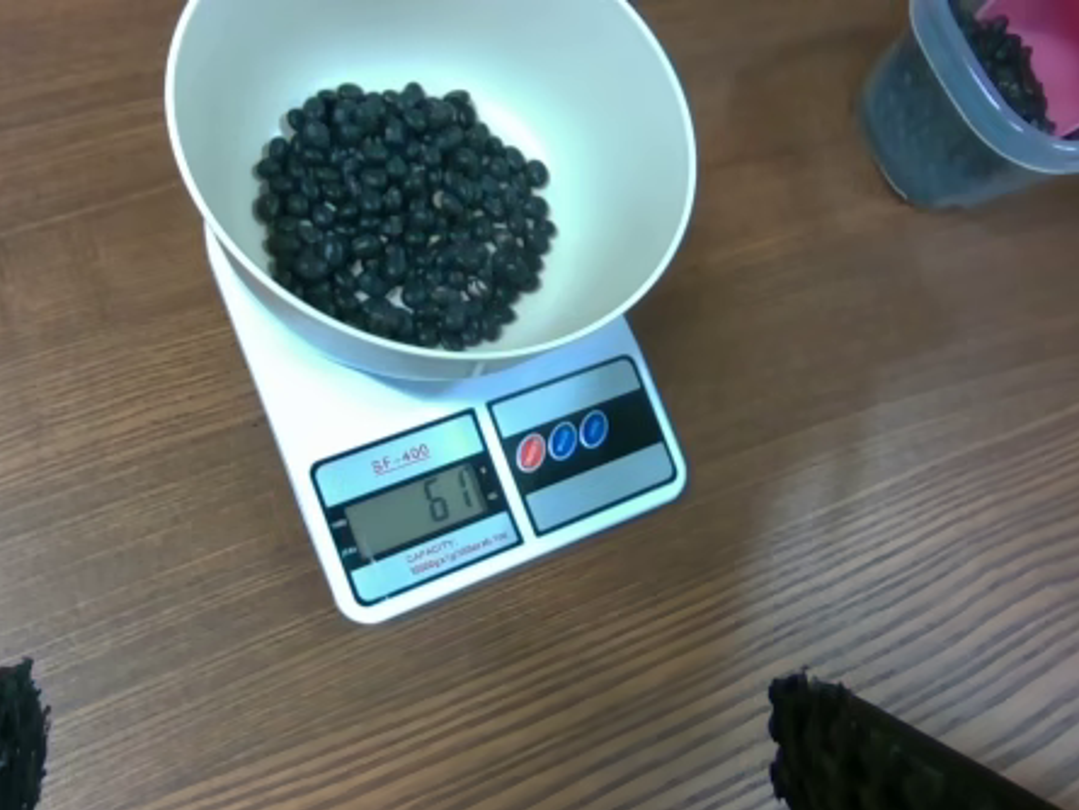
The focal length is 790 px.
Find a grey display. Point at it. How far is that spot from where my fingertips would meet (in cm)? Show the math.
Where the fingertips would meet: pixel (419, 717), depth: about 9.5 cm
Grey display: pixel (437, 500), depth: about 29.4 cm
Ahead = object depth - fingertip depth = 29.4 - 9.5 = 19.9 cm
Right of the fingertips: about 0.5 cm
Down from the fingertips: about -1.1 cm
Distance = sqrt(ahead^2 + right^2 + down^2) = sqrt(19.9^2 + 0.5^2 + (-1.1)^2) = 19.9 cm
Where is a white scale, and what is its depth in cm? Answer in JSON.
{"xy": [476, 471], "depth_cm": 30.0}
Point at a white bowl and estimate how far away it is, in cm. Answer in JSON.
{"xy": [561, 69], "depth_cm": 29.7}
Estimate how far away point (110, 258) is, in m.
0.316
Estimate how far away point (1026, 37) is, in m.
0.361
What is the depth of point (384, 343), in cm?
21.5
